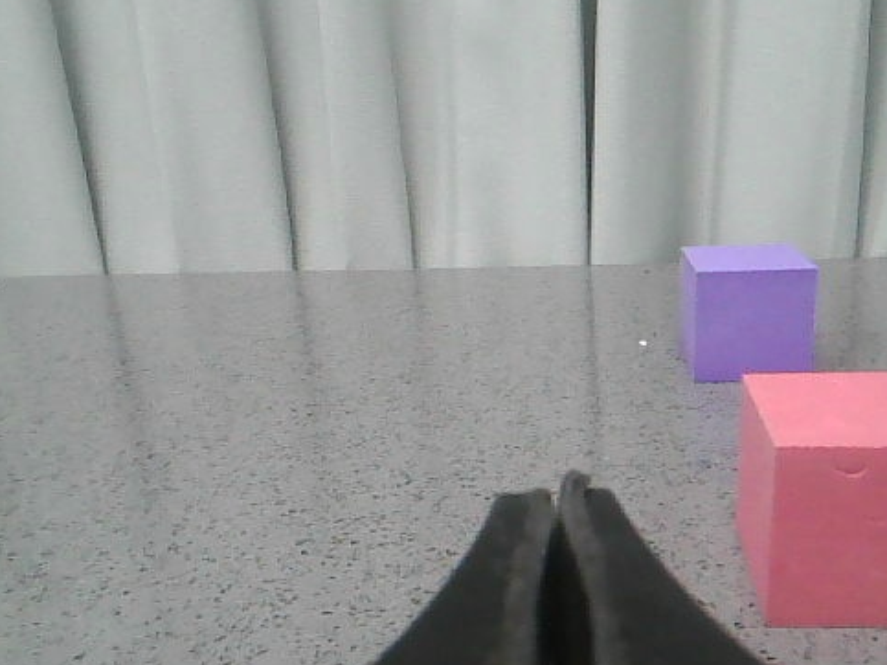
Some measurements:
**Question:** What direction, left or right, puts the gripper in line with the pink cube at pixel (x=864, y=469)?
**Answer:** right

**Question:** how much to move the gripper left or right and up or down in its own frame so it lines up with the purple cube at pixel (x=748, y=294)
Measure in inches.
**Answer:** right 4.1 in, down 2.5 in

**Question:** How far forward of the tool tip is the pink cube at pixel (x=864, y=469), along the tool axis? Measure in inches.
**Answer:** approx. 5.2 in

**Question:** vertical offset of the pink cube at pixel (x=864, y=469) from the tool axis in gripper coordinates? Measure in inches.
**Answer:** down 2.0 in

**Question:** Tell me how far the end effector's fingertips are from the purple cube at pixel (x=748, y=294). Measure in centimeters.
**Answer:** approx. 35.6 cm

